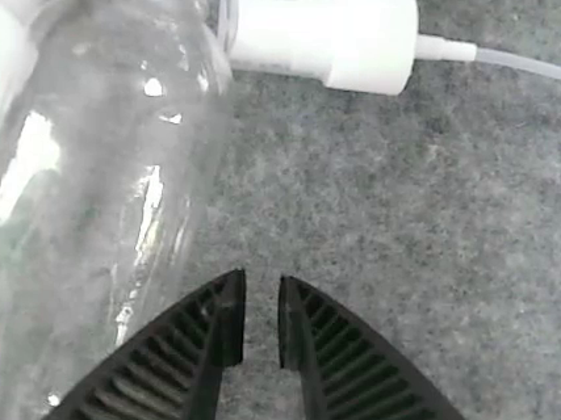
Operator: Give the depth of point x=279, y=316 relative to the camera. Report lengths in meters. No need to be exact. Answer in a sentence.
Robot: It's roughly 0.13 metres from the lens.
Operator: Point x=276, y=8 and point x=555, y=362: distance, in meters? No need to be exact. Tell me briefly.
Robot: Around 0.11 metres, point to point.
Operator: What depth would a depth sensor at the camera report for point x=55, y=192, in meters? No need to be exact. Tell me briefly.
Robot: Looks like 0.13 metres.
